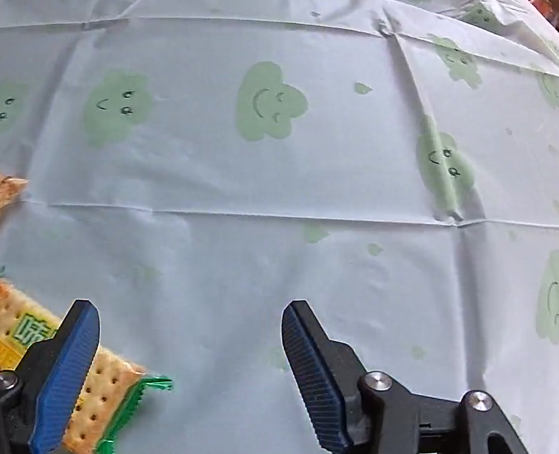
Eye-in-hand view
Prompt: Distance from camera: which is greater, point 325,142 or point 246,448?
Response: point 325,142

Prompt: Distance from camera: which is greater, point 45,3 or point 373,235?
Response: point 45,3

Prompt: Distance from camera: which is greater, point 302,433 or point 351,156?
Response: point 351,156

Prompt: Is point 284,171 in excess of 0.1 metres from the lens? True or false?
Response: true

